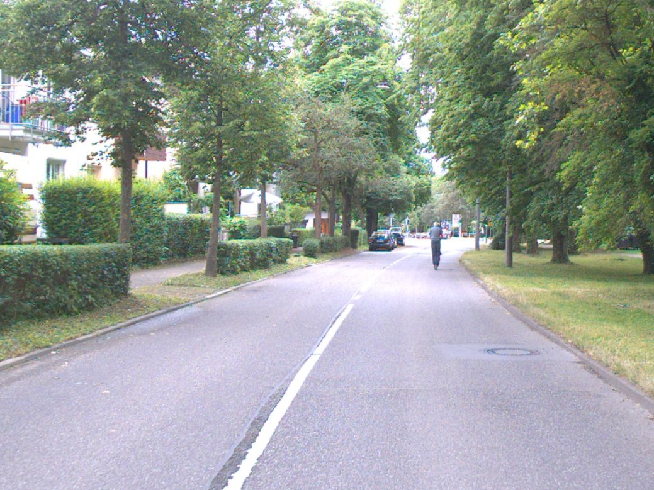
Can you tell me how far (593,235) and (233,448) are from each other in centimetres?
1606

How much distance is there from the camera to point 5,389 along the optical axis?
10270mm

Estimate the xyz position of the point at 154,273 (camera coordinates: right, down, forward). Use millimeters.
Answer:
(-5358, 832, 32436)

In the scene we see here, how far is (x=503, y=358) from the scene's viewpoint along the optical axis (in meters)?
12.3

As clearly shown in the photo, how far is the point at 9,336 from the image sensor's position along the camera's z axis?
13571 millimetres

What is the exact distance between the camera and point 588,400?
9.39m

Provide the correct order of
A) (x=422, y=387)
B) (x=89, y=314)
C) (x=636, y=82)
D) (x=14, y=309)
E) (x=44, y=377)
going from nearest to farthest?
(x=422, y=387)
(x=44, y=377)
(x=14, y=309)
(x=89, y=314)
(x=636, y=82)

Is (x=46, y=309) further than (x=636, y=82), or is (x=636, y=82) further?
(x=636, y=82)

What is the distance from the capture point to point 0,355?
1218cm

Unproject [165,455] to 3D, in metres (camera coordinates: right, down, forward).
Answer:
(-1.10, 1.37, 7.10)

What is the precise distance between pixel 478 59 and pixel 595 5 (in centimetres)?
1685

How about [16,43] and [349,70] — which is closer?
[16,43]

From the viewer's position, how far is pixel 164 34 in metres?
21.9

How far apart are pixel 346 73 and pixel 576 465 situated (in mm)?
61476

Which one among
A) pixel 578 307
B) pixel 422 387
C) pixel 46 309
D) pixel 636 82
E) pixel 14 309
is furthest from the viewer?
pixel 636 82

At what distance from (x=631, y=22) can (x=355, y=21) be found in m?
46.8

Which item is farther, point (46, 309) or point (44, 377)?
point (46, 309)

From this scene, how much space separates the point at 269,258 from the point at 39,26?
61.8ft

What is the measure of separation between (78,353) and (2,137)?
53.4 ft

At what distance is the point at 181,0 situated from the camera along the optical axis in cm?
1785

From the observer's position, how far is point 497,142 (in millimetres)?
33351

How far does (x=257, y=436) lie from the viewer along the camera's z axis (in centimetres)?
787

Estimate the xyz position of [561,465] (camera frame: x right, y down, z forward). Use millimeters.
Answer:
(1566, 1406, 6712)
